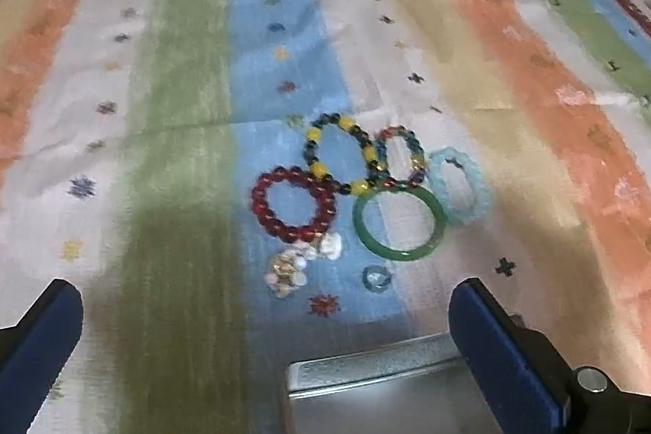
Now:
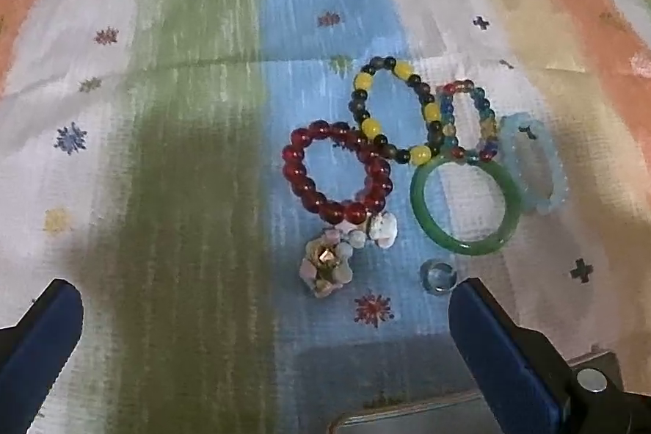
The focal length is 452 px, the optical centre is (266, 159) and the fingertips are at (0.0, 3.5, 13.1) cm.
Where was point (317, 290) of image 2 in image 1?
[279, 292]
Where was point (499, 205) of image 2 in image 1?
[428, 221]
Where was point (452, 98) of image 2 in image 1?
[386, 141]
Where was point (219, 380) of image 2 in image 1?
[203, 361]
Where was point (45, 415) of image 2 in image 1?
[63, 395]
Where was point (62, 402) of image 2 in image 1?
[78, 382]
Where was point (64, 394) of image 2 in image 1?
[79, 377]
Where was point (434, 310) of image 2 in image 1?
[374, 303]
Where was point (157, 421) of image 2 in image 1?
[155, 394]
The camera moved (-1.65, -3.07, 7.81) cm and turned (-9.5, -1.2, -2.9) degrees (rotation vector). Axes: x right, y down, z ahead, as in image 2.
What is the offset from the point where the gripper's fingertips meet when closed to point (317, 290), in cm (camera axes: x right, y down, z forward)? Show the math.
Same point in image 1: (279, 292)
Lens distortion: small
With the camera's turn undone = (279, 292) rotated by (9.5, 1.2, 2.9) degrees = (283, 214)
Shift in y = 214 - 290 = -76 px
Pixels from centre = 214 - 159 = 55 px
Depth = (focal length · move down - pixels from centre · move ahead) / shift = (452 · (-3.07) - 55 · 7.81) / (-76) = (-1387.64 - 429.55) / (-76) = -1817.19 / (-76) = 23.9 cm
Right of the camera ≈ 2.8 cm
Down from the camera ≈ 7.1 cm
Offset = (right, down, depth) - fingertips = (2.8, 7.1, 23.9) - (0.0, 3.5, 13.1) = (2.8, 3.6, 10.8) cm
Between the fingers? no
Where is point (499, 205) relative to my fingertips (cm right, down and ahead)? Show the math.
Same point in image 1: (428, 221)
Lens distortion: too large to triangulate
Estimated depth ≈ 26.4 cm
Right of the camera ≈ 15.1 cm
Down from the camera ≈ 2.9 cm
Offset = (right, down, depth) - fingertips = (15.1, 2.9, 26.4) - (0.0, 3.5, 13.1) = (15.1, -0.6, 13.3) cm
Between the fingers? no
